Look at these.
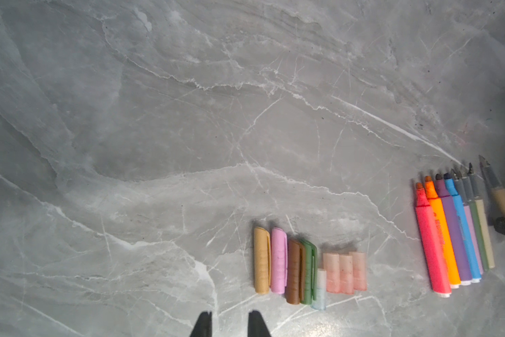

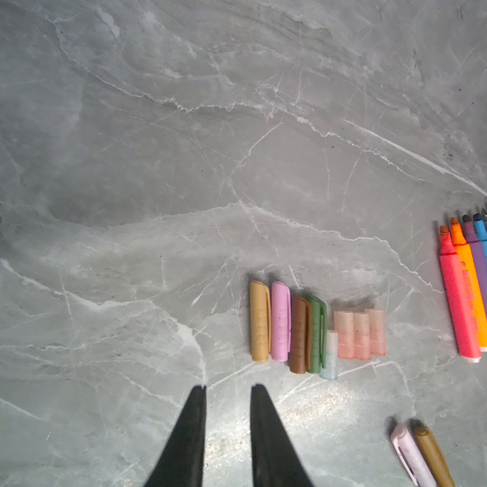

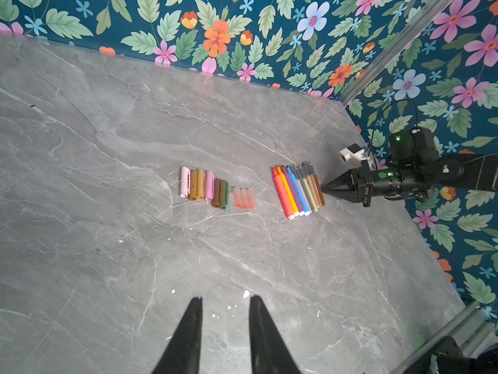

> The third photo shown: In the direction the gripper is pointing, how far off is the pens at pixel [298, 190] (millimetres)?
373
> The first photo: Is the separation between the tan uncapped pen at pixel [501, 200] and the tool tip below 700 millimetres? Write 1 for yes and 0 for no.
1
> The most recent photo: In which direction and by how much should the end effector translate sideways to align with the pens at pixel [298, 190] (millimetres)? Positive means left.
-170
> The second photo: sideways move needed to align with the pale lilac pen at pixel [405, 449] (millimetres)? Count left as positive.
-156
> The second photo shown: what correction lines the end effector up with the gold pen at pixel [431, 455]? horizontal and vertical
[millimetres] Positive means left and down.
(-182, 177)
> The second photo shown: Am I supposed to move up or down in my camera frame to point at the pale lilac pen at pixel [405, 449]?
down
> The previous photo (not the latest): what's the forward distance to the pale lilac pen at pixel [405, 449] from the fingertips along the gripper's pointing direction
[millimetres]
76
